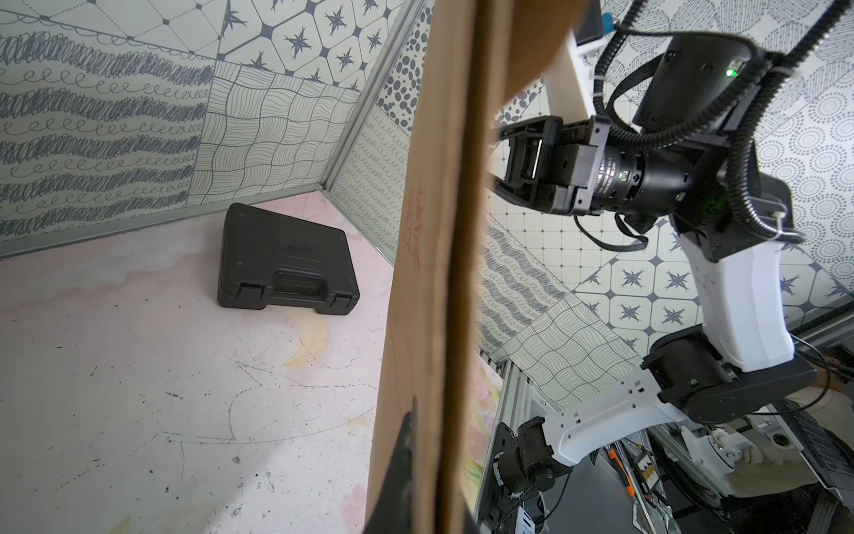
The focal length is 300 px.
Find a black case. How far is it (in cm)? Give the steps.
Pixel: (286, 262)
Edge pixels: (221, 254), (352, 266)
Apparent size = sqrt((352 - 221)^2 + (266 - 254)^2) = 132 px
Real size ≈ 22.7 cm
Distance from the camera = focal length * real size / apparent size = 300 * 22.7 / 132 = 51.6 cm
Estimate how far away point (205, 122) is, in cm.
49.3
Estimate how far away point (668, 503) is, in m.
0.838
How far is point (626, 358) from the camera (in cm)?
73.5
